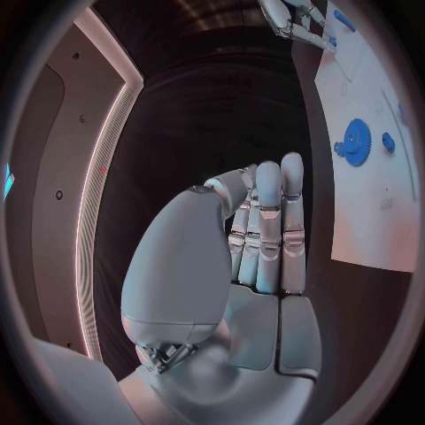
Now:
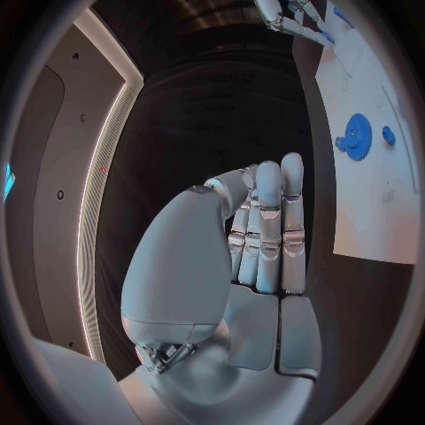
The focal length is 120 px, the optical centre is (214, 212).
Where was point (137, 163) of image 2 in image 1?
[136, 164]
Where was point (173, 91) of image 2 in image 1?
[173, 93]
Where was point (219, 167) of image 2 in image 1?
[218, 168]
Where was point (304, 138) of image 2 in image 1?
[303, 141]
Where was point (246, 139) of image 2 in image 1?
[245, 142]
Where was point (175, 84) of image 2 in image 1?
[175, 86]
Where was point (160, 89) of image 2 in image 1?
[160, 91]
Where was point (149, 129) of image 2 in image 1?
[148, 130]
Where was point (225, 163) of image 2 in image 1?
[224, 165]
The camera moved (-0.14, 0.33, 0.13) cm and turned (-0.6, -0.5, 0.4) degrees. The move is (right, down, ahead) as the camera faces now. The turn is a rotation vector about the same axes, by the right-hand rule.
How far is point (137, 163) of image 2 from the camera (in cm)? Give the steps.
In image 1: (136, 164)
Lens distortion: too large to triangulate
Depth by eye ≈ 83.9 cm
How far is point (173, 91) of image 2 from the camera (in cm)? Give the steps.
In image 1: (173, 93)
Lens distortion: too large to triangulate
Depth by eye ≈ 85.0 cm
